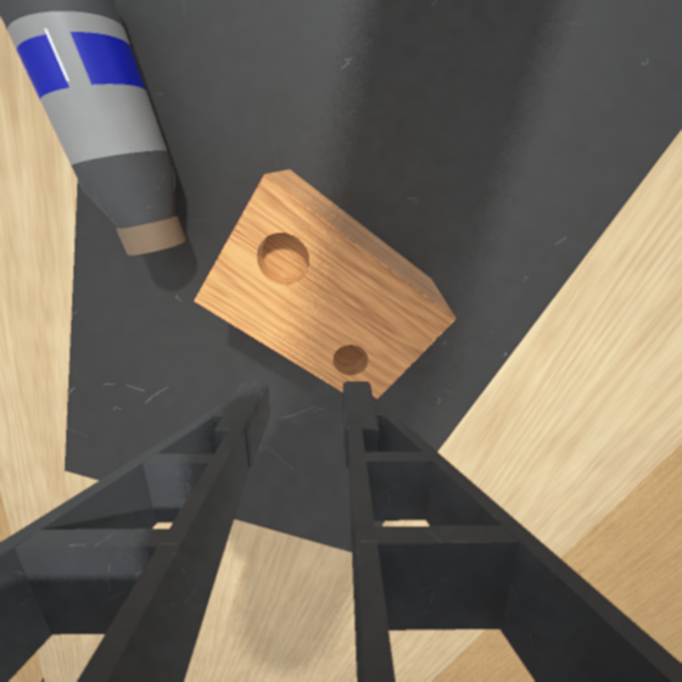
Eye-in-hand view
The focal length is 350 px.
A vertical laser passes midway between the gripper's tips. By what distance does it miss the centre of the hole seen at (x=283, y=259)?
Around 3.2 centimetres.

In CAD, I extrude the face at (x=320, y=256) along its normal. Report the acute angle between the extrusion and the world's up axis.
Around 0 deg.

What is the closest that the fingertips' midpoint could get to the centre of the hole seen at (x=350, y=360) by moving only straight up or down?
Around 2.6 centimetres.

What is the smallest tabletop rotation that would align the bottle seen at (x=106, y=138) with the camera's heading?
Around 13 deg.

